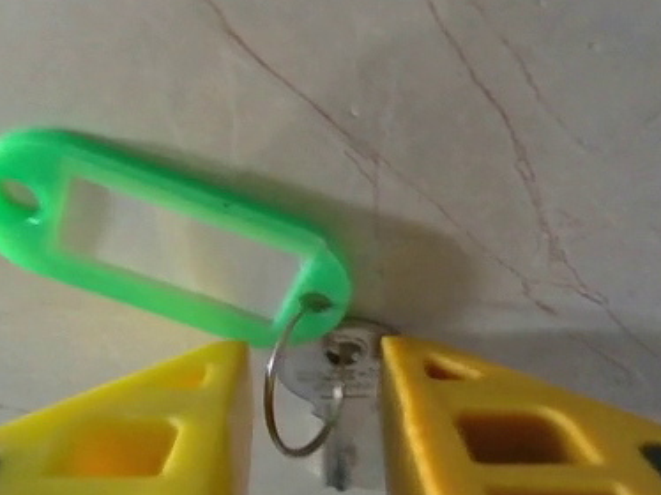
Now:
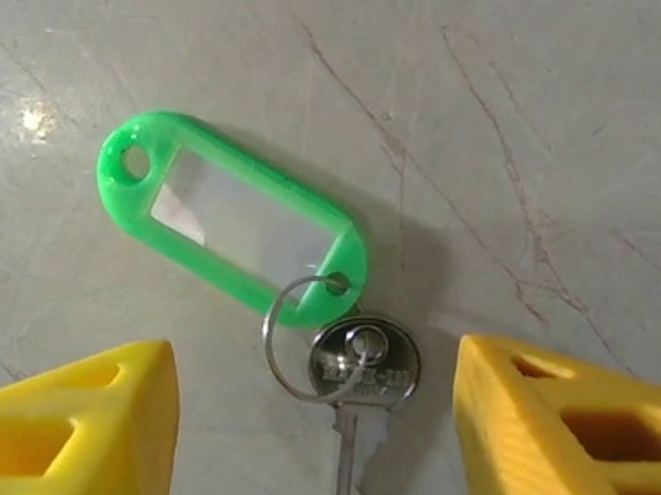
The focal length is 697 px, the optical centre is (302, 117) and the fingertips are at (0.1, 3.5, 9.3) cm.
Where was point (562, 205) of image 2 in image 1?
[590, 204]
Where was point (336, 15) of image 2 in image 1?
out of view
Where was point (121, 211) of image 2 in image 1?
[20, 251]
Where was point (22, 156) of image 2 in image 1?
out of view
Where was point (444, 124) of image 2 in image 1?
[432, 121]
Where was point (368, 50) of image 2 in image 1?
[313, 29]
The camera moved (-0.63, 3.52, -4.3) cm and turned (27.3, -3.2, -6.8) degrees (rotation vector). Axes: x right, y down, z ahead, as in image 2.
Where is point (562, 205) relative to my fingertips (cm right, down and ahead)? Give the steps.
In image 1: (590, 204)
Lens distortion: small
Without the rotation = (590, 204) rotated by (-27.3, 3.2, 6.8) degrees = (669, 653)
Disparity in y = 653 − 205 = 448 px
Pixels from centre = 653 − 117 = 536 px
Depth = (focal length × move down − pixels from centre × move ahead) / disparity = (697 × 3.52 − 536 × (-4.3)) / 448 = (2453.44 − (-2304.8)) / 448 = 4758.24 / 448 = 10.6 cm
Right of the camera = (x − centre x) × depth / focal length = (562 − 302) × 10.6 / 697 = 4.0 cm
Down from the camera = (y − centre y) × depth / focal length = (205 − 117) × 10.6 / 697 = 1.3 cm
From the fingertips = (right, down, depth) − fingertips = (4.0, 1.3, 10.6) − (0.1, 3.5, 9.3) = (3.9, -2.2, 1.3) cm
If I closed now, would that point be between the fingertips? no
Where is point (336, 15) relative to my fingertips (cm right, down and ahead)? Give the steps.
In image 1: out of view, so can't triangulate
Estimated depth ≈ 11.0 cm
Right of the camera = (x − centre x) × depth / focal length = (336 − 302) × 11.0 / 697 = 0.5 cm
Down from the camera = (y − centre y) × depth / focal length = (15 − 117) × 11.0 / 697 = -1.6 cm
From the fingertips = (right, down, depth) − fingertips = (0.5, -1.6, 11.0) − (0.1, 3.5, 9.3) = (0.4, -5.1, 1.7) cm
If I closed now, would that point be between the fingertips? no
